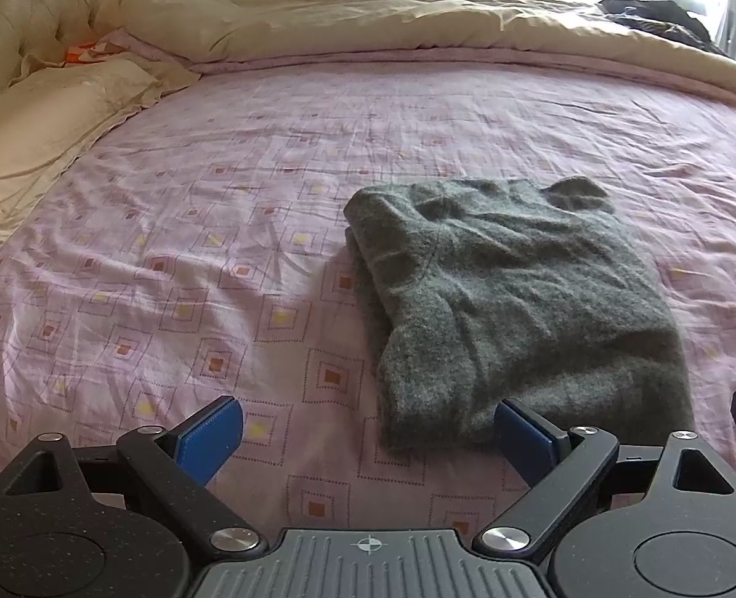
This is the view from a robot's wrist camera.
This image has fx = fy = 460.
I want to know how far point x=393, y=153 is from the camera. Tell me briefly.
Answer:
Roughly 18.8 inches from the viewpoint.
Which object, the cream pillow at x=11, y=147 or point x=18, y=297, has more distance to the camera? Answer in a sentence.
Answer:
The cream pillow at x=11, y=147 is farther.
Report the depth value at the grey knitted sweater at x=522, y=301. Tell me briefly.
Answer:
Estimated at 10.0 inches.
What's the z-distance of point x=408, y=295 from the camera? Answer in a sentence.
Answer:
The depth is 9.9 inches.
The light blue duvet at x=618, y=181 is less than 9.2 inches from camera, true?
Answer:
I'd need a view that shows the light blue duvet, and this one doesn't.
